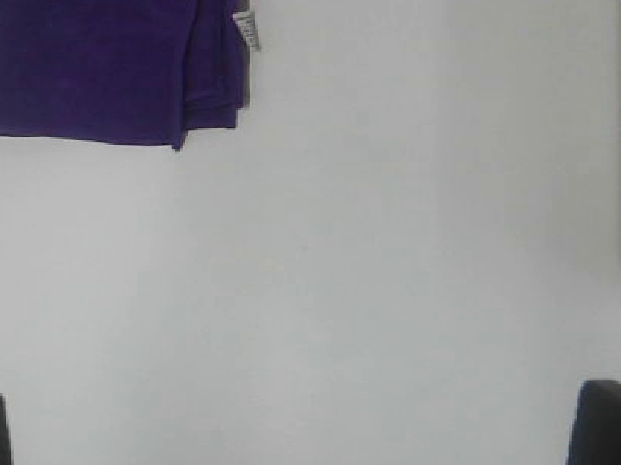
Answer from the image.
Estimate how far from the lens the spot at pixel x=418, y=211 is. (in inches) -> 16.9
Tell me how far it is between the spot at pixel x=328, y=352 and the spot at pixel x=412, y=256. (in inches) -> 2.8
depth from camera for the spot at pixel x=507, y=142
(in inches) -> 16.7
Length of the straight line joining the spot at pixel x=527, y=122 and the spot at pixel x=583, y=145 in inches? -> 1.2
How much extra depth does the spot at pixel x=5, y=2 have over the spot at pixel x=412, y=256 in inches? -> 3.0
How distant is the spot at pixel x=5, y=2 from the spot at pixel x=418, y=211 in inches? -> 12.0
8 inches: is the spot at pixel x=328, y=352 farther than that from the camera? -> Yes.
